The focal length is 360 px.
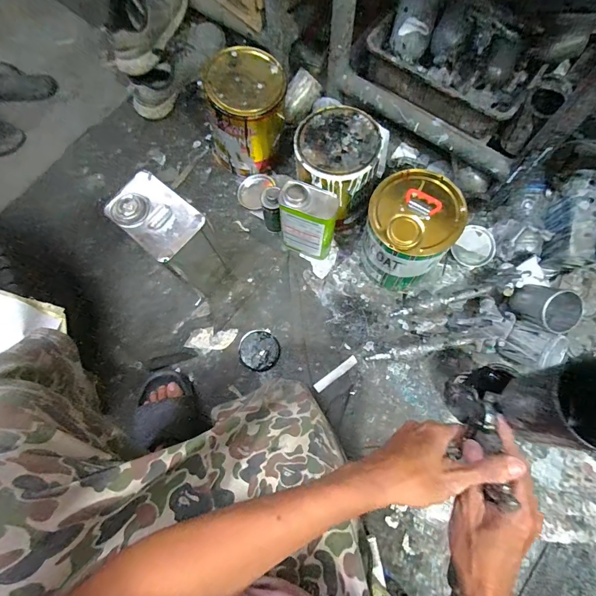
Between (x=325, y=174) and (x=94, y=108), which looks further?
(x=94, y=108)

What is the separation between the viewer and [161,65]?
33.33 inches

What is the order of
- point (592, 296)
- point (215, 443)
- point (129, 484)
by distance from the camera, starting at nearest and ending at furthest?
point (129, 484) → point (215, 443) → point (592, 296)

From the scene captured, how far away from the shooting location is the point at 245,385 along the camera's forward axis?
74.6cm

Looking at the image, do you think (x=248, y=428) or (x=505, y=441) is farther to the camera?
(x=248, y=428)

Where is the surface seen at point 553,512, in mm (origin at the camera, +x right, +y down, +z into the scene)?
(475, 398, 667)

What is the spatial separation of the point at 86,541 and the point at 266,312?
0.514 meters

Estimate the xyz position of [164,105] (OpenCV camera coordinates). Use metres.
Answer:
(-0.334, -0.482, 0.899)

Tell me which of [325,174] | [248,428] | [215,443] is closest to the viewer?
[215,443]

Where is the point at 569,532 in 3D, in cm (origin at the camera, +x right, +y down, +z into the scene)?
(49.7, 42.8, 65.6)

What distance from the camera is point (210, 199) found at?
86.5 centimetres

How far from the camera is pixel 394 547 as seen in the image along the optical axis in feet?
2.169

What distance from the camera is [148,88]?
85.7cm

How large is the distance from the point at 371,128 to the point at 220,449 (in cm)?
60.3

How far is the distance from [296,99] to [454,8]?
36.1cm

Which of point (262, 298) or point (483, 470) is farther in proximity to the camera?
point (262, 298)

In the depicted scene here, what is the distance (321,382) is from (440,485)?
1.373 ft

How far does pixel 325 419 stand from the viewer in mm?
648

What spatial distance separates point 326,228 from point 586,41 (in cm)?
56.3

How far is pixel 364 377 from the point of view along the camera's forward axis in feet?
2.422

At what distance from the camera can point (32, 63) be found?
92.3 cm

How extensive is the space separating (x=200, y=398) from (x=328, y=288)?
353 mm

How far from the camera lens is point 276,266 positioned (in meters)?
0.809
